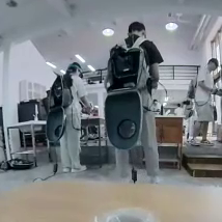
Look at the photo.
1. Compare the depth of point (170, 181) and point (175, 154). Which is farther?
point (175, 154)
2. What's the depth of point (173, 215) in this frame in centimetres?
17
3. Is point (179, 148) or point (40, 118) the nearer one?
point (179, 148)
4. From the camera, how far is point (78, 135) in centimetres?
201
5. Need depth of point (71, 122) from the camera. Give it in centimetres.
196
